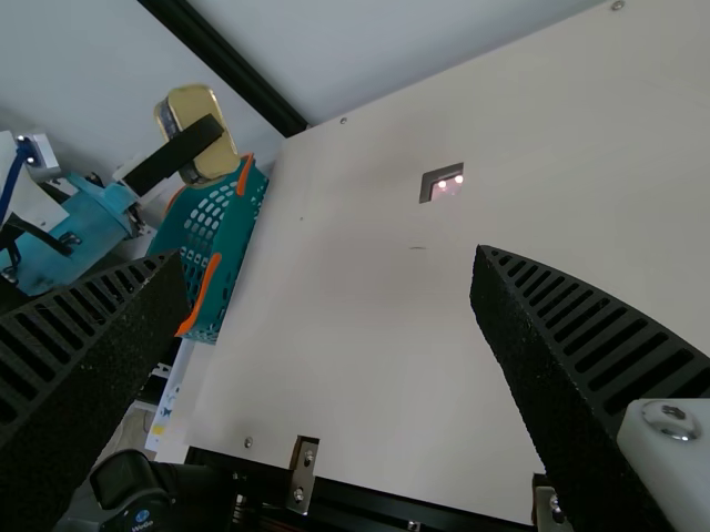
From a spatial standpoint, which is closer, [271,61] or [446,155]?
[446,155]

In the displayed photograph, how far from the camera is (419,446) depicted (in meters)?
0.437

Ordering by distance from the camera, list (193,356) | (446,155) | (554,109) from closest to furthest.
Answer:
(554,109), (446,155), (193,356)

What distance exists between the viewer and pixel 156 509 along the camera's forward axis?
471mm

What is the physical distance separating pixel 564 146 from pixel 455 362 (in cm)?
27.2

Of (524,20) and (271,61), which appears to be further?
(271,61)

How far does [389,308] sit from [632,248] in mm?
265

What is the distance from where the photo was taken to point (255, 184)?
84.1 centimetres

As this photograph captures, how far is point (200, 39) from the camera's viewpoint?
724 mm

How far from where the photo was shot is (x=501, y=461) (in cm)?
38.5

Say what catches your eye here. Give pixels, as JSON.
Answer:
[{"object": "can", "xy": [198, 103]}]

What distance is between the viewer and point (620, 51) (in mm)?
497

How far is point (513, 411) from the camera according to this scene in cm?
39.8

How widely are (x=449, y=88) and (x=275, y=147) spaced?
0.480 metres

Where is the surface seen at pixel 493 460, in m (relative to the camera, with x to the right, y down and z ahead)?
(0.124, 0.176, 0.390)

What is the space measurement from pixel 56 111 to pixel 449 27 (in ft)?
3.141

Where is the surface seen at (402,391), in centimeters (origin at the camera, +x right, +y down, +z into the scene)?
(5.1, 13.8, 47.7)

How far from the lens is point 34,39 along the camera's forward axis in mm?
849
